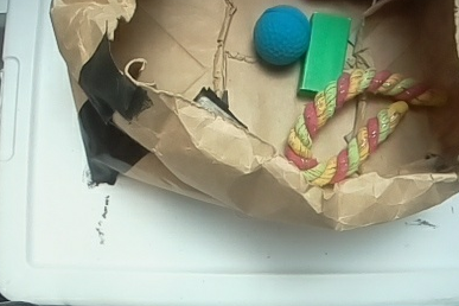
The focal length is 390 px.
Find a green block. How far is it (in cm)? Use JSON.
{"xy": [323, 63], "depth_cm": 28.8}
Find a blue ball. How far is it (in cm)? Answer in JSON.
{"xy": [284, 30], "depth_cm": 27.6}
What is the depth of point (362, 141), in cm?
28.1
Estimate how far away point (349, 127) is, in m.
0.29
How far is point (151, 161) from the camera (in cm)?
21.1
